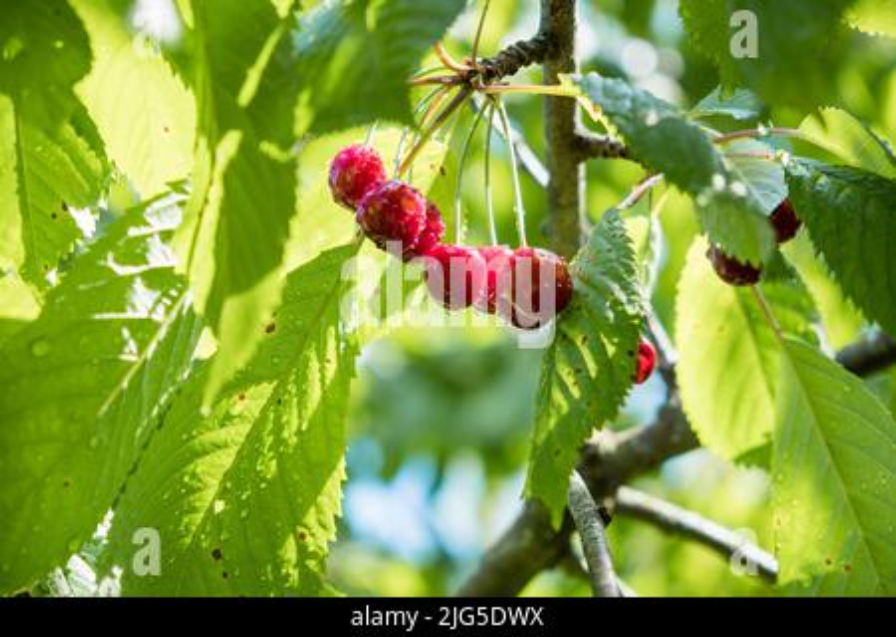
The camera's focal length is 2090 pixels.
The width across the tree branch @ (x=695, y=530) works out to 9 mm.
The real-world width of the cherry @ (x=534, y=287) is close to 20 mm.
From the image, the width of the green leaf @ (x=249, y=462) is estimated at 49 mm.
End to end, the cherry stem @ (x=514, y=174) spans about 37 mm.
